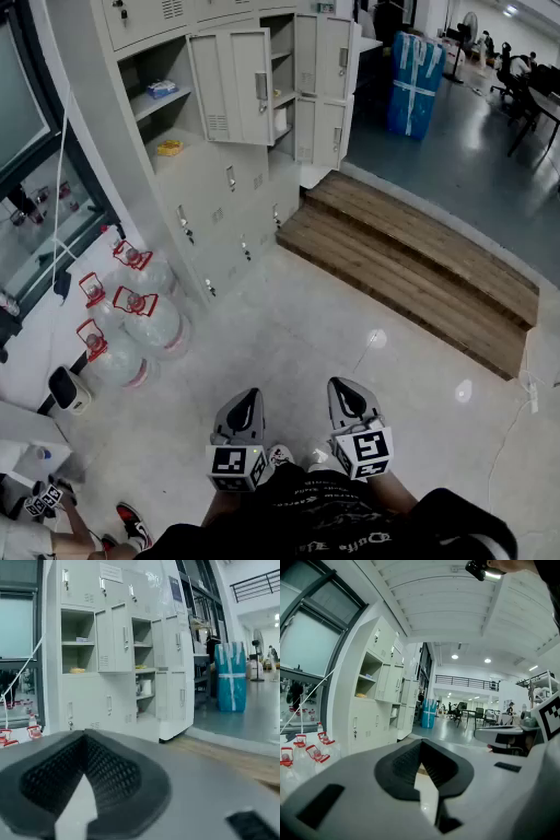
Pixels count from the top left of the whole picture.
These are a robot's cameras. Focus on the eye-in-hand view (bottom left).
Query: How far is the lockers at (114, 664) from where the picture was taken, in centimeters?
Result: 85.2
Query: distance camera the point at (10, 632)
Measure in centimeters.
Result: 91.0
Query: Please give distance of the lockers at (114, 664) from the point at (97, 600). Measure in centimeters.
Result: 46.1
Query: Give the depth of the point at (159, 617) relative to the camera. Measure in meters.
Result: 1.149
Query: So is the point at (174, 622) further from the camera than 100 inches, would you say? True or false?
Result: False.
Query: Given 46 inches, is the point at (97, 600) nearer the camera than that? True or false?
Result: True.
